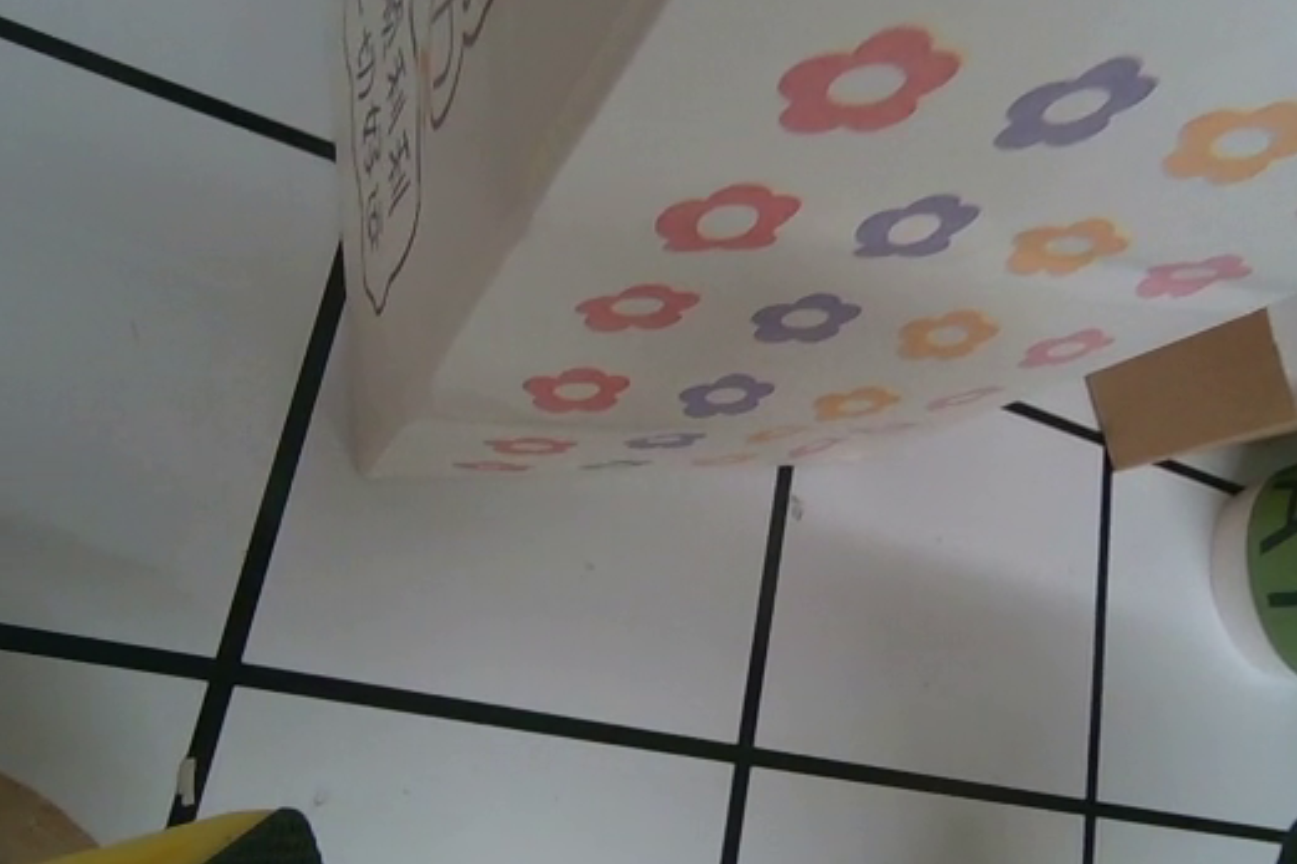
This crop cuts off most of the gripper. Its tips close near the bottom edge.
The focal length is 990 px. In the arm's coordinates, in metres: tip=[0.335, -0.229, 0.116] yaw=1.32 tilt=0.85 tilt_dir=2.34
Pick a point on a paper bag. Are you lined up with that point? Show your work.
Paper bag: at (1039, 173)
Spot straight below the gripper: (505, 798)
Offset right in the picture ≈ 0.013 m
Offset up in the picture ≈ 0.064 m
Picture right, in the arm's axes = (cos(yaw), sin(yaw)) = (cos(1.32), sin(1.32)) = (0.248, 0.969)
Picture up, in the arm's axes = (-sin(yaw), cos(yaw)) = (-0.969, 0.248)
Move = offset right · picture right + offset up · picture up = 0.013 · (0.248, 0.969) + 0.064 · (-0.969, 0.248) = (-0.059, 0.028) m
New position = tip + move = (0.335, -0.229) + (-0.059, 0.028) = (0.276, -0.201) m
Length of the move = √((-0.059)² + 0.028²) = 0.065 m
Lined up (within 0.02 m)? 0.065 ≥ 0.02, so no
